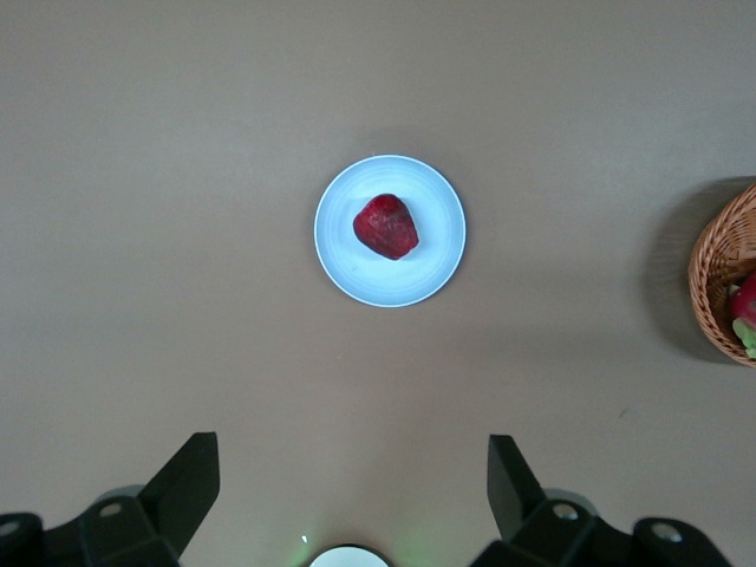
For the apple at column 388, row 226, is its width over 15 cm? Return a boolean. False
